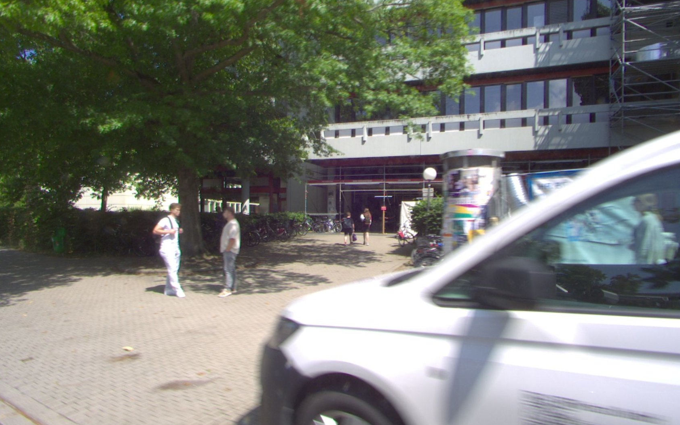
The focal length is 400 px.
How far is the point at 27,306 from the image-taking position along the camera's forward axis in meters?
6.94

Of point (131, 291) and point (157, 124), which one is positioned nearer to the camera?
point (131, 291)

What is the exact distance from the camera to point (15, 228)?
21469 mm

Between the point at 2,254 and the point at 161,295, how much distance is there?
1271cm

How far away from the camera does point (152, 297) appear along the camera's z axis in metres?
7.54

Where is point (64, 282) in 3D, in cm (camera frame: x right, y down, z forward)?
(-624, 153, 912)

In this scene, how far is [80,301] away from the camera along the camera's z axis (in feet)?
23.8

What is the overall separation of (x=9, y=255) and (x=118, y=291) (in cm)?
1035

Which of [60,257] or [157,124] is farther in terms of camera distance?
[60,257]

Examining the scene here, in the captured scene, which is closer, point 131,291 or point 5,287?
point 131,291

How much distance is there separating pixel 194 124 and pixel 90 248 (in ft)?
35.9

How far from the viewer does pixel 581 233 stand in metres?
1.41

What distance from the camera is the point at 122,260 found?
13.3m

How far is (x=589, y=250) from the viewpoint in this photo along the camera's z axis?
1.40 meters

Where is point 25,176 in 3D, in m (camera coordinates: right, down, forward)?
(-25.27, -2.80, 32.53)

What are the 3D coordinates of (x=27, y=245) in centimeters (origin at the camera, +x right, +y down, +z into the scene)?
(-1447, 146, 1869)

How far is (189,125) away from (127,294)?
15.1ft

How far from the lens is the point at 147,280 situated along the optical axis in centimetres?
926

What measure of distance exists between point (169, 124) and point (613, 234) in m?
10.4

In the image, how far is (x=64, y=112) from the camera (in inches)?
375

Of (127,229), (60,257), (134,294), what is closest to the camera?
(134,294)

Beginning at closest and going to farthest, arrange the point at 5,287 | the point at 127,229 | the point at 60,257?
the point at 5,287 → the point at 60,257 → the point at 127,229

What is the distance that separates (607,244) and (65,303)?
813 centimetres
